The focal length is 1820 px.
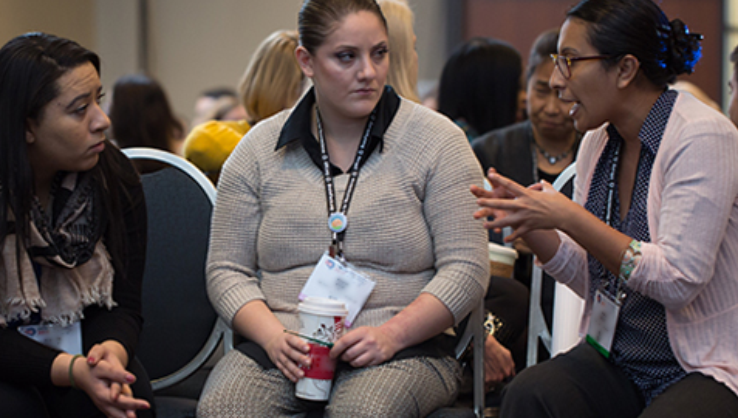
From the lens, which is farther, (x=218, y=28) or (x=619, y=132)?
(x=218, y=28)

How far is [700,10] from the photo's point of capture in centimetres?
1634

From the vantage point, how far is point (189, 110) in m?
16.9

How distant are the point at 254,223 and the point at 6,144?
82 centimetres

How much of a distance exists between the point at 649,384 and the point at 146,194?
160cm

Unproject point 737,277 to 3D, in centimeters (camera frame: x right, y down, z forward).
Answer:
(73, 14, 362)

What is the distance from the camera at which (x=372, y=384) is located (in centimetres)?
381

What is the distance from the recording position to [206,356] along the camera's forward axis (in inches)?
183

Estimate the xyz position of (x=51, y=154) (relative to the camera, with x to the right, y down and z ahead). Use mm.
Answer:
(-672, -116, 3844)

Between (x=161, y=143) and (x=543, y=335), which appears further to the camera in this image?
(x=161, y=143)

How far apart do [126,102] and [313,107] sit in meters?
4.31

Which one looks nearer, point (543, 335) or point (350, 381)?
point (350, 381)

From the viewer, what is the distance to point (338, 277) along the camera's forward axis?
159 inches

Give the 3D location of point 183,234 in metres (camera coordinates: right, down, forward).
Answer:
(-0.48, 0.07, 4.74)

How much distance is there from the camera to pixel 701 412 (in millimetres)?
3408

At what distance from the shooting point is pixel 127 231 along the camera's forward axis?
4.19 meters

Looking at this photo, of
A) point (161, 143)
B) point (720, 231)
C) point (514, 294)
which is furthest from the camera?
point (161, 143)

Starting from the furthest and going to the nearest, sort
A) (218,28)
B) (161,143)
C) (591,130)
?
(218,28) > (161,143) > (591,130)

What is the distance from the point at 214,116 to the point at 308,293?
8.57 m

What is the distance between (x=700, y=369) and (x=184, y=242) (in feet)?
5.34

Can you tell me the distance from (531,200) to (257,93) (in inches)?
126

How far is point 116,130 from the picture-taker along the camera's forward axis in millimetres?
8786

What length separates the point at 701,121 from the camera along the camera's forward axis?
3591mm
